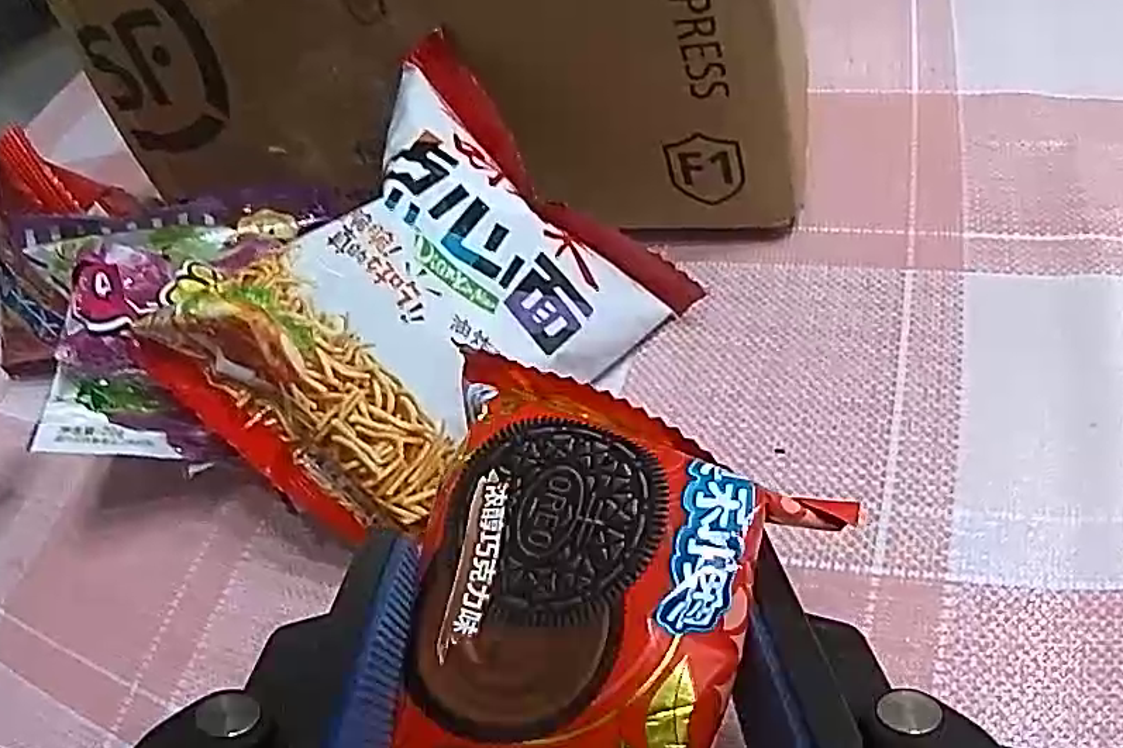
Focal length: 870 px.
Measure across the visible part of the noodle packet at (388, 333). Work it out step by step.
True size: about 8.8 cm
Edges: (252, 464), (534, 194)
Size in pixels = sqrt((534 - 252)^2 + (464 - 194)^2) = 390 px
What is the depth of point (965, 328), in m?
0.194
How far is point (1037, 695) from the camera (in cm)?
13.4
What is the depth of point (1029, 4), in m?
0.277
